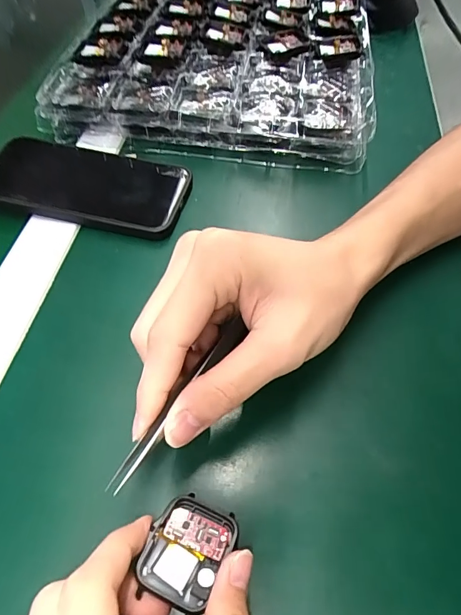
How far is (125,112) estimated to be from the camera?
35.6cm

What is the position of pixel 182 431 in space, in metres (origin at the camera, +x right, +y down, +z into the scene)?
(-0.022, 0.056, 0.176)

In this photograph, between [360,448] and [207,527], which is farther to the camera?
[360,448]

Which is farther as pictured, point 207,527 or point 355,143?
point 355,143

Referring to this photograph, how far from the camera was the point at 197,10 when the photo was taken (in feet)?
1.464

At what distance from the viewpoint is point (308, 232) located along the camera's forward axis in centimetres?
35.5

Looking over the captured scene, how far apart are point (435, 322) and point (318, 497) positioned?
141 mm

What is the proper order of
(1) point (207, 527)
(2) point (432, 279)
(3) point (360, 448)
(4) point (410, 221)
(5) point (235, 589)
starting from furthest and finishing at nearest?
(2) point (432, 279)
(4) point (410, 221)
(3) point (360, 448)
(1) point (207, 527)
(5) point (235, 589)

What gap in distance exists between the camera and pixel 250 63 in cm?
39.8

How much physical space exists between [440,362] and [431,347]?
11mm

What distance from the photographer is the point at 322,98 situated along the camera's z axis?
1.177ft

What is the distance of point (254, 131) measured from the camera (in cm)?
33.5

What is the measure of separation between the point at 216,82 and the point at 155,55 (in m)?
0.060

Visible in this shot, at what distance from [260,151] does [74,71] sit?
19.2 cm

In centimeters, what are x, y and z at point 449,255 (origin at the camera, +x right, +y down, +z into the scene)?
(16.1, -3.7, 29.2)

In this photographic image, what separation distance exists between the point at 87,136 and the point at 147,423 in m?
0.296

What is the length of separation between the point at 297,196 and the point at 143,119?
0.149m

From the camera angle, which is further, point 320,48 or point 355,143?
point 320,48

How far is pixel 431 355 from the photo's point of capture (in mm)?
248

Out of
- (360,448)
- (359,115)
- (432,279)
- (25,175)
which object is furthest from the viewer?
(359,115)

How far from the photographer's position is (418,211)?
250 millimetres

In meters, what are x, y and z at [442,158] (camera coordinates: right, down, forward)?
(0.151, -0.106, 0.287)

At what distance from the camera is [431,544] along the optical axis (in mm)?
187
